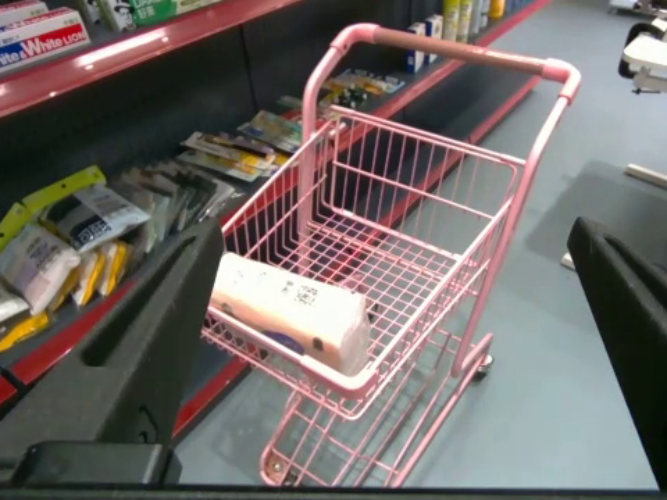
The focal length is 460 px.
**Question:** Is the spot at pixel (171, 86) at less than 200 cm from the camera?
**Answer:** Yep.

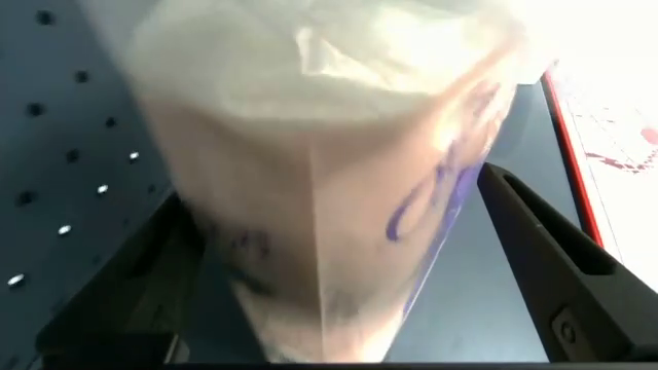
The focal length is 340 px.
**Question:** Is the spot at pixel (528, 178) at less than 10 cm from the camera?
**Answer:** Nope.

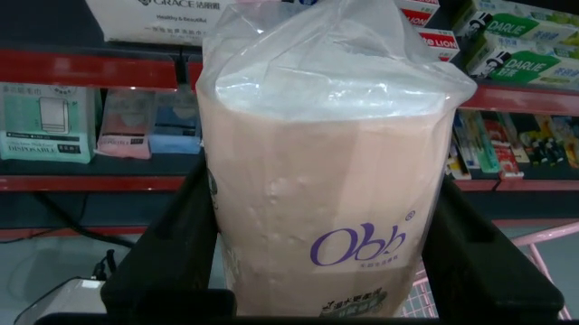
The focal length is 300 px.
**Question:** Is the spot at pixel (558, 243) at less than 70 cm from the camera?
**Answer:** Nope.

